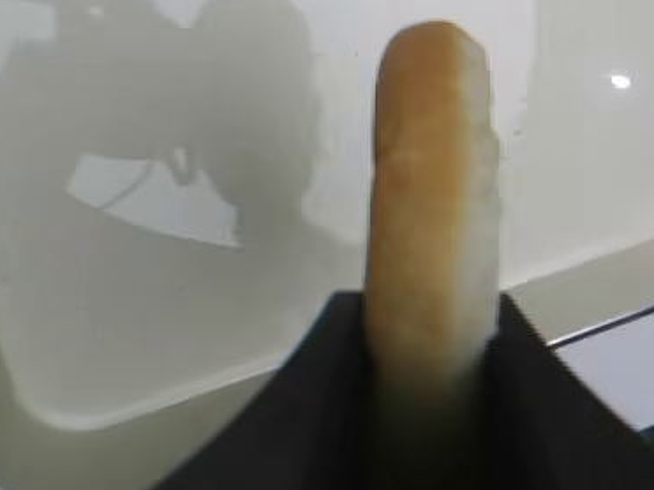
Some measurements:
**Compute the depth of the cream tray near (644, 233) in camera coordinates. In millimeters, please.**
278

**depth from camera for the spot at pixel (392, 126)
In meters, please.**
0.109

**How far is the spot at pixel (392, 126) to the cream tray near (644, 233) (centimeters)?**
19.5

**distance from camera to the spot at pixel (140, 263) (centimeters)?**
24.0

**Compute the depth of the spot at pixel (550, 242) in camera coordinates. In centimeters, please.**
27.0

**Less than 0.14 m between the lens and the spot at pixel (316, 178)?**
no

